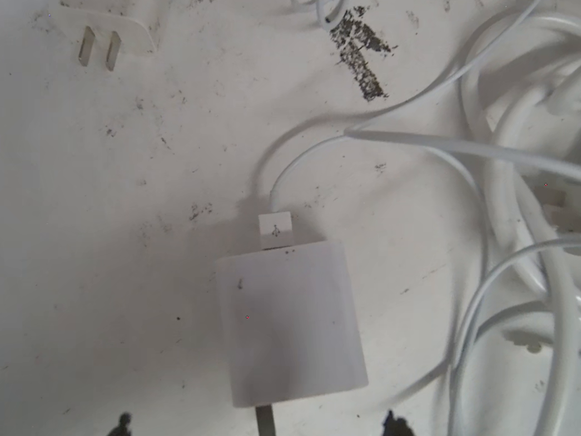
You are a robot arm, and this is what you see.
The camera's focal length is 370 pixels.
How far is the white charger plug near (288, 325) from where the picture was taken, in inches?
5.4
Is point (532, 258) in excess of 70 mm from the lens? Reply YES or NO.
YES.
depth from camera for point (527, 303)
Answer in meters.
0.171
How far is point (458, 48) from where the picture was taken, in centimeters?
19.2
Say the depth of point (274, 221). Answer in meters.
0.156
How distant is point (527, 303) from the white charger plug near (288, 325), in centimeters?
10.7
